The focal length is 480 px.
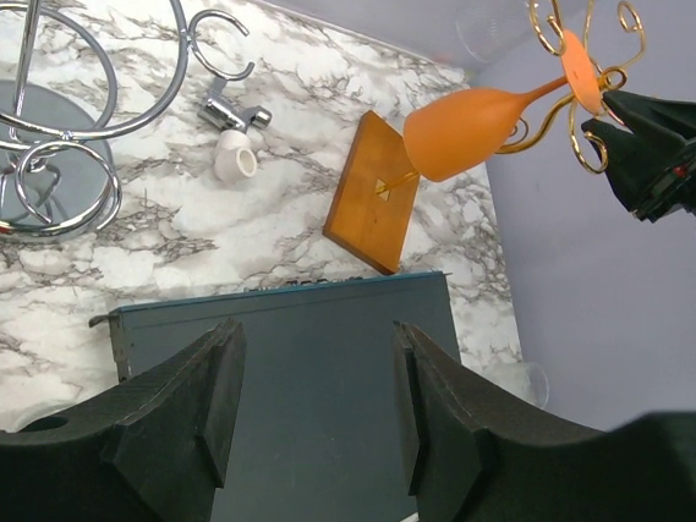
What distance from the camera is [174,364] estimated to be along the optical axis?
0.105 metres

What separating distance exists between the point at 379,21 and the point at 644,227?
1.680ft

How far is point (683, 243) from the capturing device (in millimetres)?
692

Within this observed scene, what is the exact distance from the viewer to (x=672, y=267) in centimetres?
70.4

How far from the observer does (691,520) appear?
3.1 centimetres

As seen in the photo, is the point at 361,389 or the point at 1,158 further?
the point at 361,389

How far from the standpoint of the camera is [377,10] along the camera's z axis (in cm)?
71.9

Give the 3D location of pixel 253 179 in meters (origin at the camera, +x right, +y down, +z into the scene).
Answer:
(-0.113, -0.098, 0.576)

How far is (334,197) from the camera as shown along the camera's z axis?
0.649m

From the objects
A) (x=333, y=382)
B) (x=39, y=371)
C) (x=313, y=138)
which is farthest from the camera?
(x=313, y=138)

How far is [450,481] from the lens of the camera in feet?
0.264

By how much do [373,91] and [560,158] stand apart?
34.5 centimetres

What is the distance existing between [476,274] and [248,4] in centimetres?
53.4

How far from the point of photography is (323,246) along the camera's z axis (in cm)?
62.3

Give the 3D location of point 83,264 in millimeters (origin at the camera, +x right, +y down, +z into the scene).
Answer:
(-246, 3, 439)

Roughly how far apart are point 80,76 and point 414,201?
0.451 metres

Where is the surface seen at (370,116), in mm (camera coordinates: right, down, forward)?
(32, -208, 700)

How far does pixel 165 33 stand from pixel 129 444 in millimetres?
578

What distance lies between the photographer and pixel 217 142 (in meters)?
0.538

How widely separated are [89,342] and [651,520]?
474mm

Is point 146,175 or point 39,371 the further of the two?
point 146,175

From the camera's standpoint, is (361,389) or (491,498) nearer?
(491,498)

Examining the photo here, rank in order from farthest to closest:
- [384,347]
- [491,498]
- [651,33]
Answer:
[651,33] > [384,347] > [491,498]
